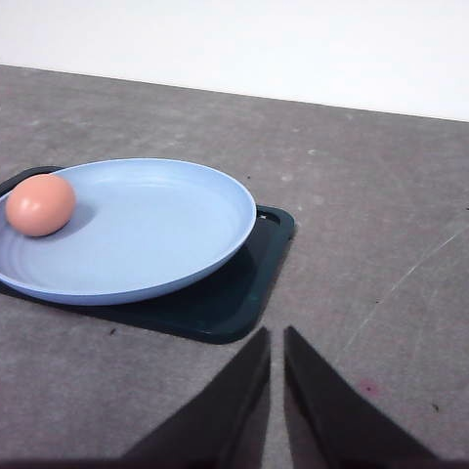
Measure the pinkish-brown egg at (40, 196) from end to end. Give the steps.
Real size ≈ 4.9 cm
Edges: (40, 175), (40, 236)
Size in pixels = 236 − 175 = 61 px
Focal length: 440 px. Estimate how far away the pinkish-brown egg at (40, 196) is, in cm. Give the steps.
Depth = focal length × real size / size in pixels = 440 × 4.9 / 61 = 35.3 cm
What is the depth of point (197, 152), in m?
0.517
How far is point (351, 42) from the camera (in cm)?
65.9
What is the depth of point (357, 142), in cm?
57.8
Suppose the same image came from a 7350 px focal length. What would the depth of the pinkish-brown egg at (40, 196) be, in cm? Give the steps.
Depth = focal length × real size / size in pixels = 7350 × 4.9 / 61 = 590.4 cm
